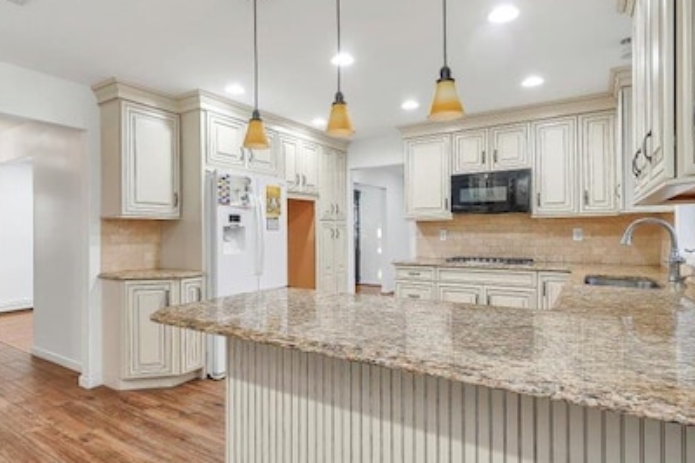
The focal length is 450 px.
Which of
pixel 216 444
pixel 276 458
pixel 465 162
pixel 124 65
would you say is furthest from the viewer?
pixel 465 162

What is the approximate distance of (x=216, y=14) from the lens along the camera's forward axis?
2559 mm

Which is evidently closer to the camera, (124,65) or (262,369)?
(262,369)

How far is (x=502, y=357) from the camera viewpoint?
1.08 m

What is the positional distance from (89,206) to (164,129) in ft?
2.96

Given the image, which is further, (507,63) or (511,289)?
(511,289)

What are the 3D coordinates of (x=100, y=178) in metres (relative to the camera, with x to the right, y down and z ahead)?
(-2.09, -0.44, 3.71)

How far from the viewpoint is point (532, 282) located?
3.97 meters

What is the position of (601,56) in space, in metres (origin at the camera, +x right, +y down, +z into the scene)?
(1.75, -1.20, 3.26)

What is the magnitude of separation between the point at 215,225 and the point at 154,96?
121 centimetres

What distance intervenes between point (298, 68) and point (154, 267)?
7.46ft

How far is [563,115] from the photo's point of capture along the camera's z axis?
427 centimetres

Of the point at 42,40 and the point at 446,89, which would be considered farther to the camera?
the point at 42,40

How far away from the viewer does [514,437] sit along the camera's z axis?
1.23 m

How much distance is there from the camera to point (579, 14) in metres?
2.67

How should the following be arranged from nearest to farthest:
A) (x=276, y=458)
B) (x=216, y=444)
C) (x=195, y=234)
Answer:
(x=276, y=458) → (x=216, y=444) → (x=195, y=234)

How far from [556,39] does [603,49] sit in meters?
0.42

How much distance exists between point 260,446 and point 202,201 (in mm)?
2516

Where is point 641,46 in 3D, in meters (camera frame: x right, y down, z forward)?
(1.11, -0.70, 1.79)

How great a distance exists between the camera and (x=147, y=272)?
3738 millimetres

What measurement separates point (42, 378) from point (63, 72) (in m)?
2.58

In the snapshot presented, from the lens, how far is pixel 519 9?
2598 millimetres

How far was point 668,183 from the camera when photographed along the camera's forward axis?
4.15ft
